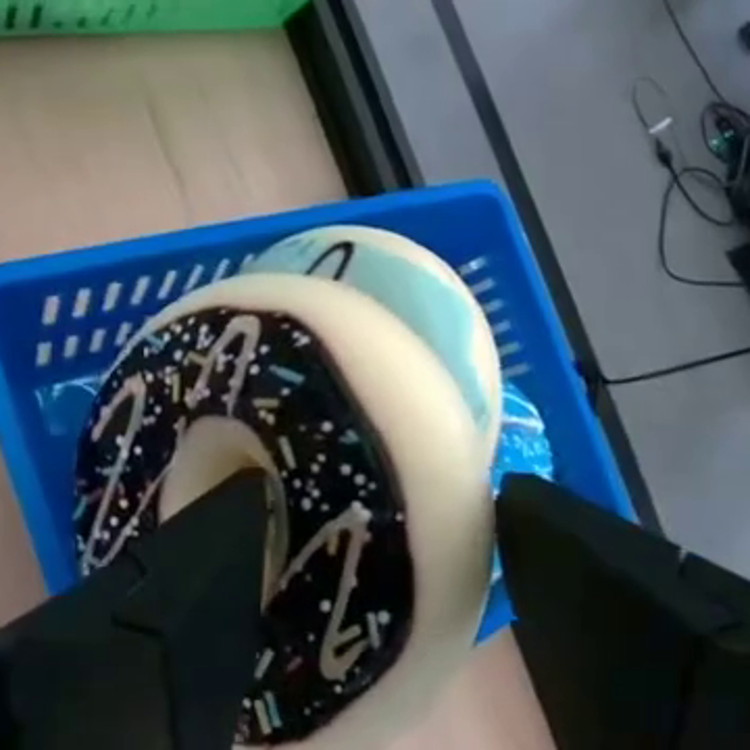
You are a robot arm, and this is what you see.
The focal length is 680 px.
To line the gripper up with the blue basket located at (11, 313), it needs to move 75 millimetres left.
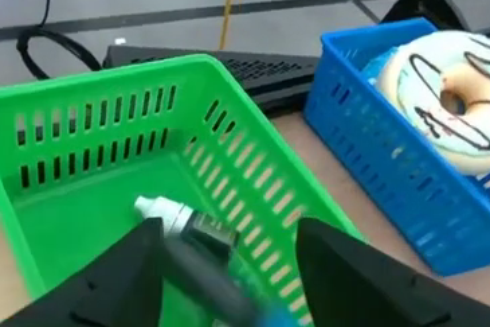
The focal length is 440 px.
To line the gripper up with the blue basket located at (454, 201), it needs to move 116 millimetres right.
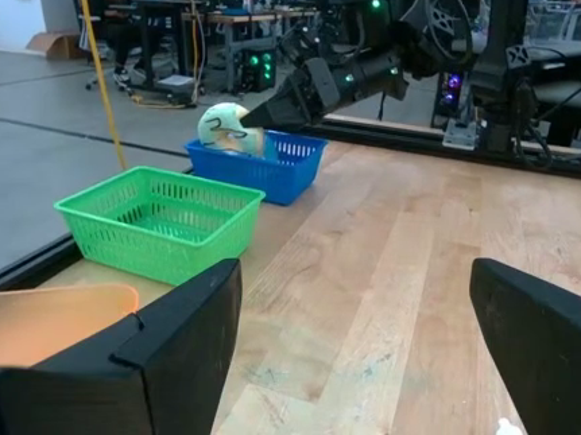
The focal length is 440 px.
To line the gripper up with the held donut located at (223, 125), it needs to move 122 millimetres left.
